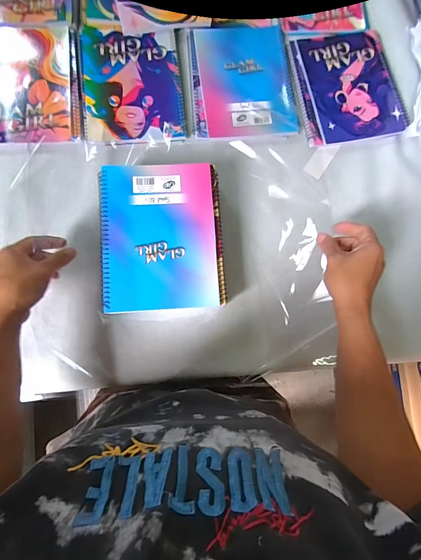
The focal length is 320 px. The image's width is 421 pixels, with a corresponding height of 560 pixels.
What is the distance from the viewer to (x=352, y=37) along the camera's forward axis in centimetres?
54.4

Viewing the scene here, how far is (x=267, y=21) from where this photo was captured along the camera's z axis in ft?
1.786

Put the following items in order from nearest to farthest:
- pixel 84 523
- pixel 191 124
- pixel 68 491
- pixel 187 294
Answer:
pixel 84 523 → pixel 68 491 → pixel 187 294 → pixel 191 124

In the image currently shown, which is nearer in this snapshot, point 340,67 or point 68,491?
point 68,491

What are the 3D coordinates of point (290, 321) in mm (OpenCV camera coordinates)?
(117, 60, 462)

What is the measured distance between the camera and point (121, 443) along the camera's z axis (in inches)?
9.32

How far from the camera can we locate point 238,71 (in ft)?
1.708

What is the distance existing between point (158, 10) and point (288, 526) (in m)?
0.683

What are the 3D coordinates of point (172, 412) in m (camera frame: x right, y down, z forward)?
(-0.038, 0.132, 0.317)

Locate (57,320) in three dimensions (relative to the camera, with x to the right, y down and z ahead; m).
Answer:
(-0.214, 0.057, 0.445)

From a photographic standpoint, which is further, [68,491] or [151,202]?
[151,202]

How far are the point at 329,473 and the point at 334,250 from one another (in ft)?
0.821

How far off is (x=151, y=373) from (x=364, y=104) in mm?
545

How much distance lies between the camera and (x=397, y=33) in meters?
0.556

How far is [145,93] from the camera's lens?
0.501 meters

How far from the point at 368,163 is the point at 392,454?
1.398 feet

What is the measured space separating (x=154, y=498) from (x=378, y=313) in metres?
0.415

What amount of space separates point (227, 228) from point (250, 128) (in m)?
0.168

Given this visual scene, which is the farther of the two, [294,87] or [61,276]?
[294,87]

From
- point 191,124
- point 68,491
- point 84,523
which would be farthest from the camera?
point 191,124

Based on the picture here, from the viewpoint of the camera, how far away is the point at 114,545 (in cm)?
16.5

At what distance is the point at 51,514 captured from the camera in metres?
0.187

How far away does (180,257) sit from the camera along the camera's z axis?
41.6cm
